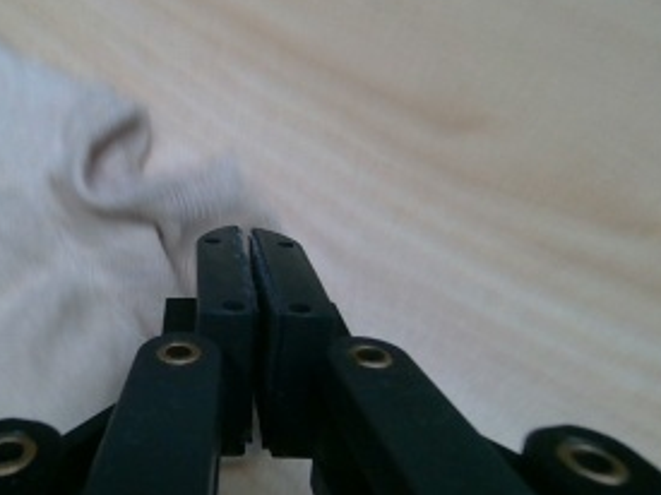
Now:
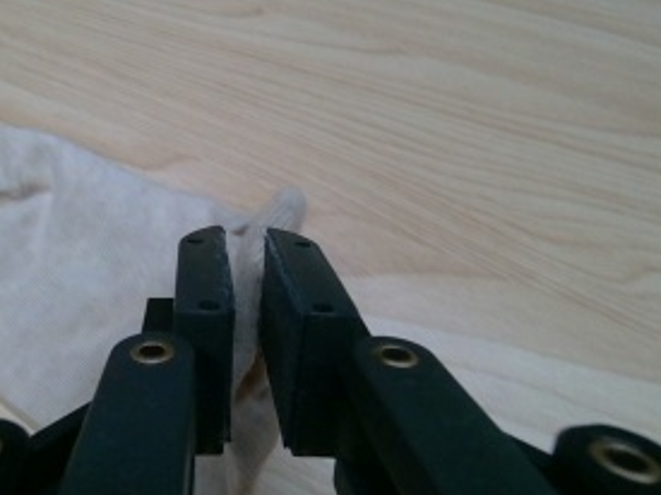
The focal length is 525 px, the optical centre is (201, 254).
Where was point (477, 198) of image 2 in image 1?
out of view
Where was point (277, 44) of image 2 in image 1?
out of view
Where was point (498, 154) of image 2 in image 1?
out of view
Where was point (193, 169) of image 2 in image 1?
[503, 136]
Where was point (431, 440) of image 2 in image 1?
on the gripper
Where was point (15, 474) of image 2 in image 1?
on the gripper
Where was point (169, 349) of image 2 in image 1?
on the gripper
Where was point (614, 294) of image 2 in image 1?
out of view
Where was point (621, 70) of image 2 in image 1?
out of view
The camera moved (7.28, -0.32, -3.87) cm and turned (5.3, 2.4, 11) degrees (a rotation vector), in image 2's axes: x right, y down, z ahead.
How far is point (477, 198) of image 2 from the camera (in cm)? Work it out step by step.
In image 1: out of view, so can't triangulate
Estimated depth ≈ 17.8 cm
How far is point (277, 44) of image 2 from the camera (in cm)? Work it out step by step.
In image 1: out of view, so can't triangulate
Estimated depth ≈ 22.7 cm
